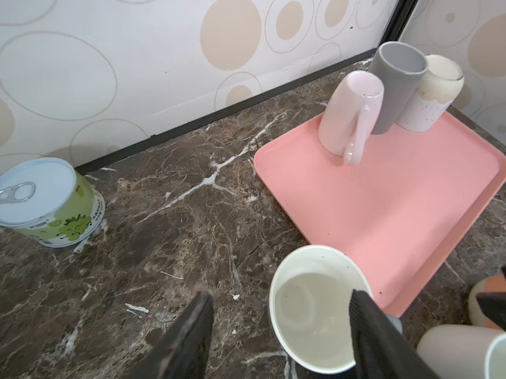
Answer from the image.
To get the pink mug at (348, 114) more centred, should the arm rotate the camera a bit left?
Answer:
no
Is the upright grey mug at (396, 91) closest to the left or right edge of the photo?
Answer:
right
